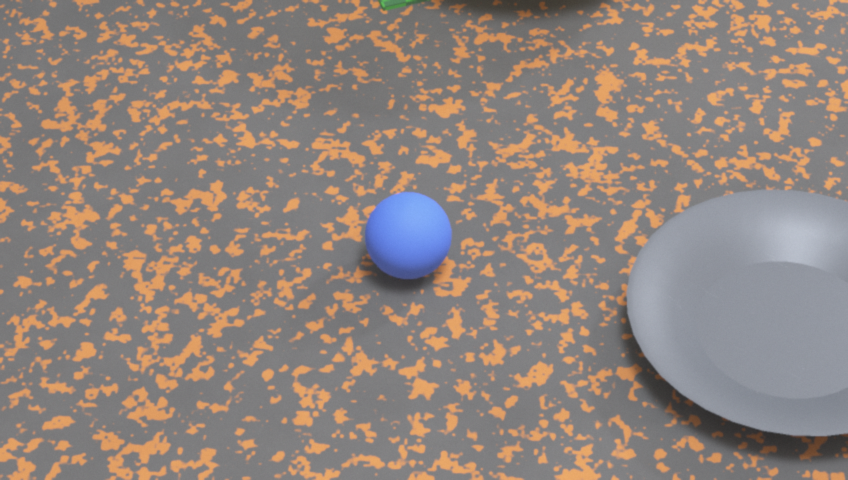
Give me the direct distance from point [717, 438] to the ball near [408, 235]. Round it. approx. 16 centimeters
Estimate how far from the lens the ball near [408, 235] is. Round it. approx. 86 centimeters
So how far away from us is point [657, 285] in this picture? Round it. approx. 86 centimeters
